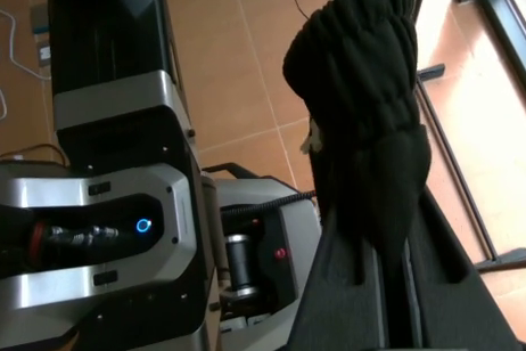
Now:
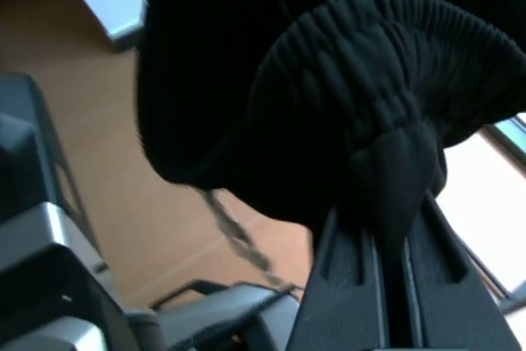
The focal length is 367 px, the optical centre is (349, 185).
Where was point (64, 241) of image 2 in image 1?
[170, 104]
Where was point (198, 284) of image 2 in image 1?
[234, 168]
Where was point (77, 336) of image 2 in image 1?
[173, 180]
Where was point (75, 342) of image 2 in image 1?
[171, 184]
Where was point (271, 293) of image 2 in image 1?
[294, 193]
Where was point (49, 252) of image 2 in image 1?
[158, 110]
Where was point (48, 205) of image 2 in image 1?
[162, 73]
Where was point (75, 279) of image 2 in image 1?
[174, 138]
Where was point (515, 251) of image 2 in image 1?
[515, 220]
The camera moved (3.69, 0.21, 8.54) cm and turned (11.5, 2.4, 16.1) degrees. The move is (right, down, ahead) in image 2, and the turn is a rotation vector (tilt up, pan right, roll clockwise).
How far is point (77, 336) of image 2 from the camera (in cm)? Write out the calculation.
Match in image 1: (173, 180)
Lens distortion: small
With the camera's turn undone = (173, 180) rotated by (-11.5, -2.4, -16.1) degrees = (164, 309)
Shift in x = 164 - 77 = 87 px
Pixels from centre = 164 - 349 = -185 px
Depth = (focal length * move right - pixels from centre * move ahead) / shift = (367 * 3.69 - (-185) * 8.54) / 87 = (1354.23 - (-1579.9)) / 87 = 2934.13 / 87 = 33.7 cm
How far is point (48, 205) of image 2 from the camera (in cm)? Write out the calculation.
Match in image 1: (162, 73)
Lens distortion: small
With the camera's turn undone = (162, 73) rotated by (-11.5, -2.4, -16.1) degrees = (134, 205)
Shift in x = 134 - 48 = 86 px
Pixels from centre = 134 - 349 = -215 px
Depth = (focal length * move right - pixels from centre * move ahead) / shift = (367 * 3.69 - (-215) * 8.54) / 86 = (1354.23 - (-1836.1)) / 86 = 3190.33 / 86 = 37.1 cm
